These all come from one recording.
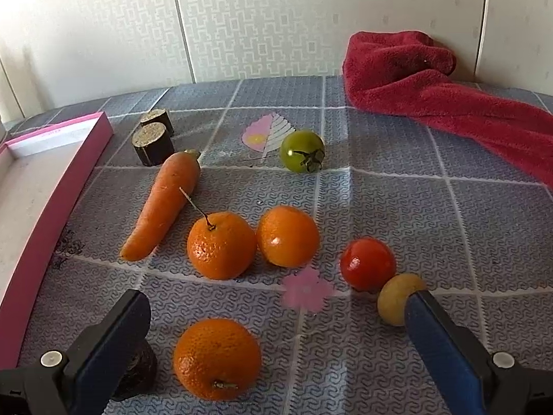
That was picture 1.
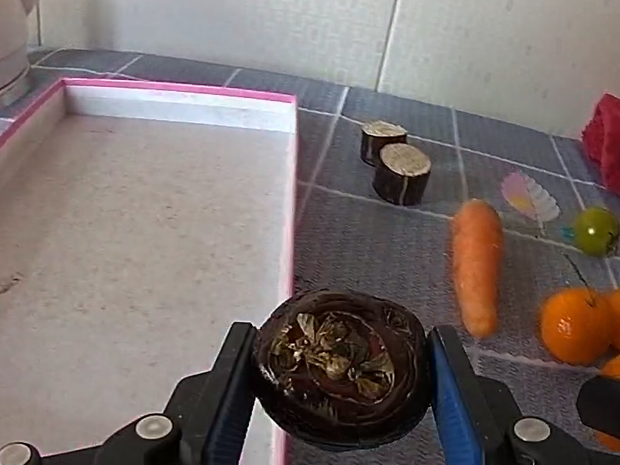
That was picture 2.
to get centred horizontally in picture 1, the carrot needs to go right.
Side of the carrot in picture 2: right.
